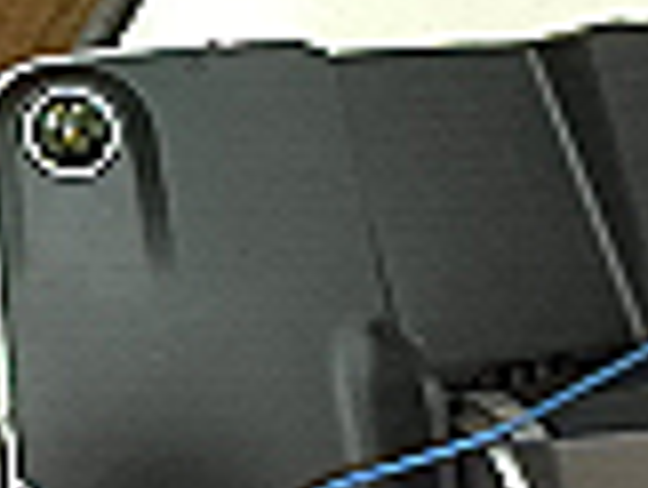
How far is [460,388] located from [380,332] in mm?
90

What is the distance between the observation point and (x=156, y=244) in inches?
16.34

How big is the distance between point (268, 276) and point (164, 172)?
0.087 meters

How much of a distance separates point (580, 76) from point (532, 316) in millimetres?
184

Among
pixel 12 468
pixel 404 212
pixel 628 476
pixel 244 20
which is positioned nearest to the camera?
pixel 628 476

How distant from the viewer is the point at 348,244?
44.2cm

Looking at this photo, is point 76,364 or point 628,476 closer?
point 628,476

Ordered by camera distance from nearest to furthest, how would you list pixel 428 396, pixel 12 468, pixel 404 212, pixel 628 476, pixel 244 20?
pixel 628 476
pixel 12 468
pixel 428 396
pixel 404 212
pixel 244 20

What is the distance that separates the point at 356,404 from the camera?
1.320 ft

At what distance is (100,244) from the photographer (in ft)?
1.332

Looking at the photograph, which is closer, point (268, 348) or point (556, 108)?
point (268, 348)

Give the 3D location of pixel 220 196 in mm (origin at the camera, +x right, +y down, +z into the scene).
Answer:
(-63, -28, 434)

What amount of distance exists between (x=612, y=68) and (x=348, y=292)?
10.86 inches

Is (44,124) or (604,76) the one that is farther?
(604,76)

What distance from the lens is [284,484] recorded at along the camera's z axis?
384 millimetres

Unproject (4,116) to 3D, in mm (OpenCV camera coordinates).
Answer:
(-182, -73, 401)

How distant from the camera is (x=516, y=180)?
542mm

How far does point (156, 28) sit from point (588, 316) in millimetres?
488

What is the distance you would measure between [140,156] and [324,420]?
7.34 inches

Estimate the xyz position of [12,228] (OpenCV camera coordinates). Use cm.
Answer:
(-17.4, -0.9, 39.1)

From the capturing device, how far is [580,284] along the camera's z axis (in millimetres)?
530

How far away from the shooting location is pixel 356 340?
0.416 metres

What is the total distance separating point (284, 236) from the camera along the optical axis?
43.5cm
